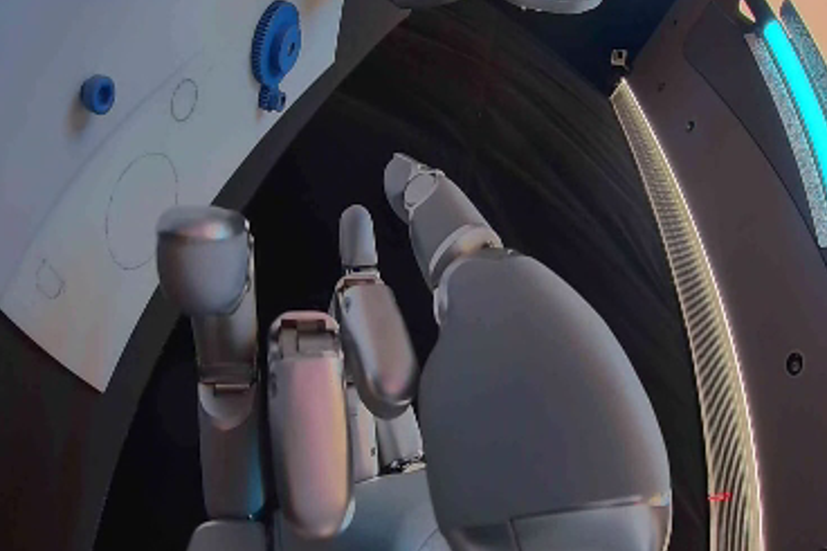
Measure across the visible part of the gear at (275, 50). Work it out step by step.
True span ~ 7.7 cm
Edges: (275, 1), (275, 111)
Span in pixels = 111 - 1 = 110 px
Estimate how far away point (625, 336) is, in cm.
96.7
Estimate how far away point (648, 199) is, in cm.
167.8
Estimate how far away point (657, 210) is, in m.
1.57
